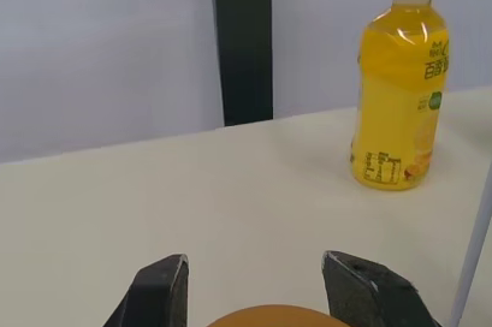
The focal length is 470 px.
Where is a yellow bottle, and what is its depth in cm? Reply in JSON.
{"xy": [403, 48], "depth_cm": 31.2}
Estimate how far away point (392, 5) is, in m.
0.321
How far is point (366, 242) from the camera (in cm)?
32.4
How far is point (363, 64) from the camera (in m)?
0.339
